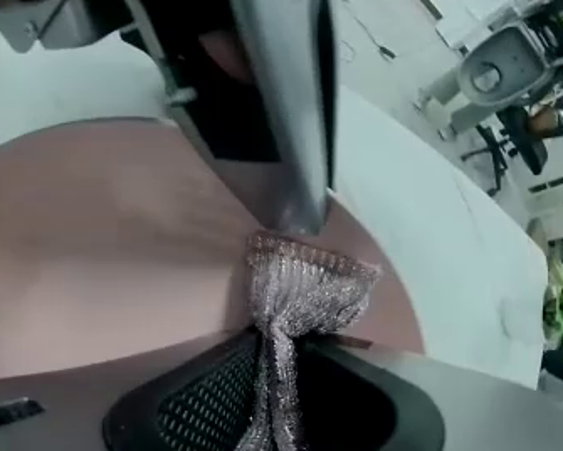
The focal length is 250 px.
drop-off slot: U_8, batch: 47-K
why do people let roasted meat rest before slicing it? resting helps the meat hold on to its juices so less runs out when you cut it.
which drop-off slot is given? slot U_8
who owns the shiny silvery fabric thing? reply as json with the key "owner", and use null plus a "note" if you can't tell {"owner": null, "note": "can't tell who owns it from the photo"}
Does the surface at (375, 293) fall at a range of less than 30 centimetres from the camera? Yes.
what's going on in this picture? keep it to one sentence a close-up view from a gripper shows a glittery silvery fabric-like item near a pinkish rounded surface on a white table, with a chair and other room stuff in the background.
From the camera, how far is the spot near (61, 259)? 8.7 centimetres.
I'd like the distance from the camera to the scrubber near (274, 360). 9.4 centimetres.
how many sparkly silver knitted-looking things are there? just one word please one
